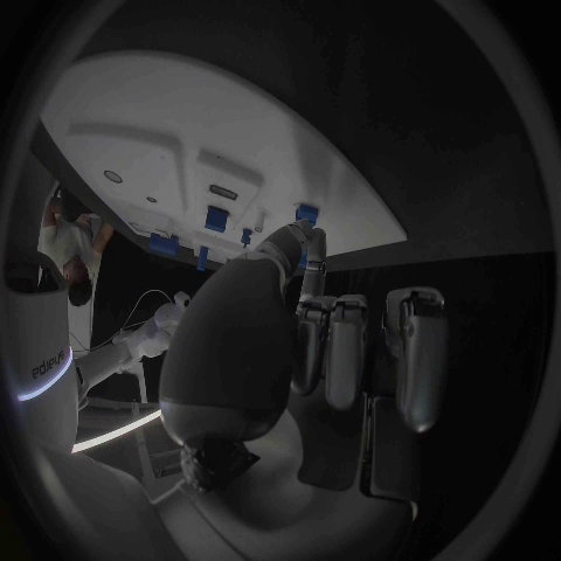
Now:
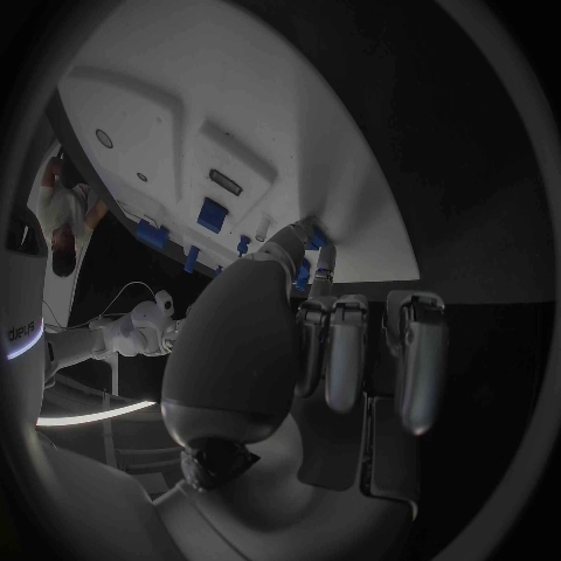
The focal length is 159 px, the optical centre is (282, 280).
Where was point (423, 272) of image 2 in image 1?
[410, 234]
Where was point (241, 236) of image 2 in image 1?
[243, 230]
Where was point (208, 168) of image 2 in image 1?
[208, 185]
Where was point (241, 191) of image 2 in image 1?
[237, 196]
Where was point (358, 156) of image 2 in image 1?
[322, 152]
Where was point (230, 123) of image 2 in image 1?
[220, 149]
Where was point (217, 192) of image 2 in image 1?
[218, 200]
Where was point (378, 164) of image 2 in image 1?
[342, 153]
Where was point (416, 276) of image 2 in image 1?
[404, 238]
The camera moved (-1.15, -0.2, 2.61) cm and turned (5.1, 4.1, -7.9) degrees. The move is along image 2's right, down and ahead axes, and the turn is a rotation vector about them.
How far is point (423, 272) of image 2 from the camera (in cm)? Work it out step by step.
Same point in image 1: (410, 234)
Lens distortion: too large to triangulate
Depth by eye ≈ 13.1 cm
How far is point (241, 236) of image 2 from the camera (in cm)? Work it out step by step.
Same point in image 1: (243, 230)
Lens distortion: too large to triangulate
Depth by eye ≈ 18.9 cm
